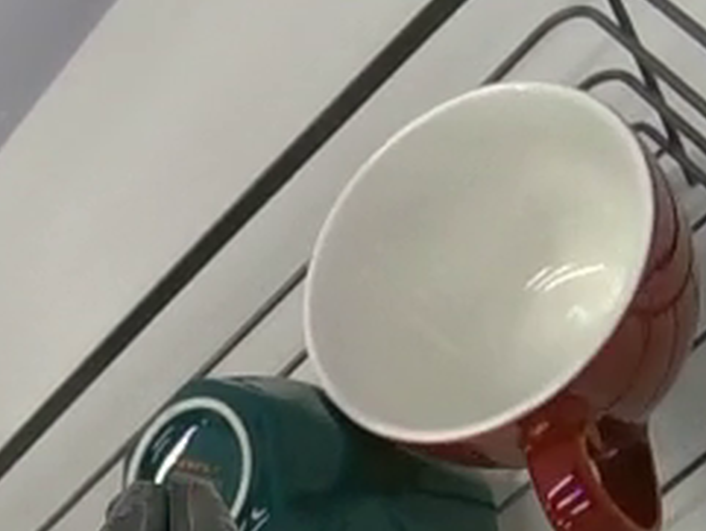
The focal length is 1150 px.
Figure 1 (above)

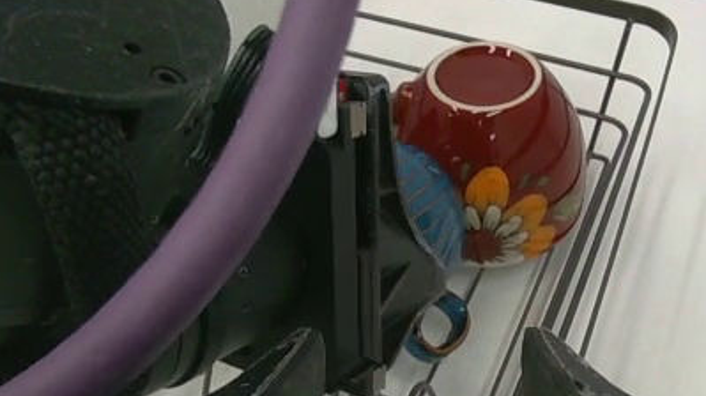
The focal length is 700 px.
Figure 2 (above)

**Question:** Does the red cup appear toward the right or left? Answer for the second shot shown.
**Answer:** right

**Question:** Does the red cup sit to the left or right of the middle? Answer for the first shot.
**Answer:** right

